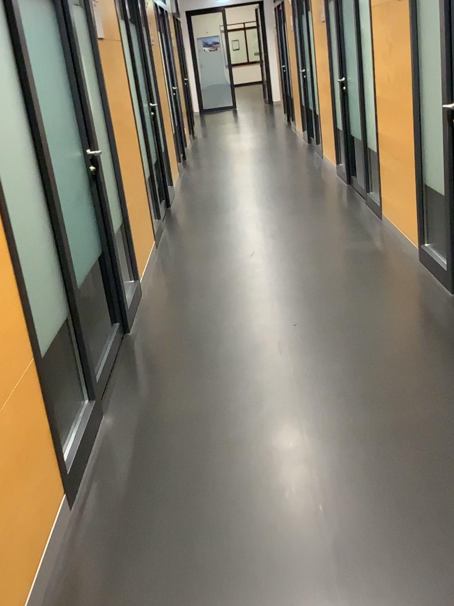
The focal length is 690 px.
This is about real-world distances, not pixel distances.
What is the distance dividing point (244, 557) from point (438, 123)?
8.06ft

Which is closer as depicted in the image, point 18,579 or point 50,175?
point 18,579

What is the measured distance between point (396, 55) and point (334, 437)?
270 centimetres

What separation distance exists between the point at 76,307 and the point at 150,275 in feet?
3.69

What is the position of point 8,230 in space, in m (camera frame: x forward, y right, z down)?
(2.10, -0.67, -0.22)

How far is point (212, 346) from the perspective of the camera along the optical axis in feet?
11.5

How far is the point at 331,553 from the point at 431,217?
2.44 metres

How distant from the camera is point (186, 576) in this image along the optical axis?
79.4 inches

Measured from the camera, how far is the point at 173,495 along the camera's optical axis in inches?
93.8

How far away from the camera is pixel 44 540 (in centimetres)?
210

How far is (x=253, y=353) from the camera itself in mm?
3357

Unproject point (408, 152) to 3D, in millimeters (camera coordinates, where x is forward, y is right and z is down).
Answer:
(4276, 1146, -944)

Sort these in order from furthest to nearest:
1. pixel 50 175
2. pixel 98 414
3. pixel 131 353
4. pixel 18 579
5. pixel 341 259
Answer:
pixel 341 259
pixel 131 353
pixel 98 414
pixel 50 175
pixel 18 579

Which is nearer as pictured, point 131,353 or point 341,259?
point 131,353

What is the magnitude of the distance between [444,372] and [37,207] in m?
1.80

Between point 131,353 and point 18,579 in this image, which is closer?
point 18,579

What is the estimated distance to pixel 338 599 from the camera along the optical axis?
1862 mm

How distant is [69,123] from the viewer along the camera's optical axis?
10.9 feet

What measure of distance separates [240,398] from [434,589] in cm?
126

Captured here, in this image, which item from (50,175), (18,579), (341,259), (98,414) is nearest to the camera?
(18,579)

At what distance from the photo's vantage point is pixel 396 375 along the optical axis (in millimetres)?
2967

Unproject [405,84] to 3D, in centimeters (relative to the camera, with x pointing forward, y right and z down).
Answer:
(414, 110, -134)

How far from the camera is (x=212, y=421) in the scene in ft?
9.22
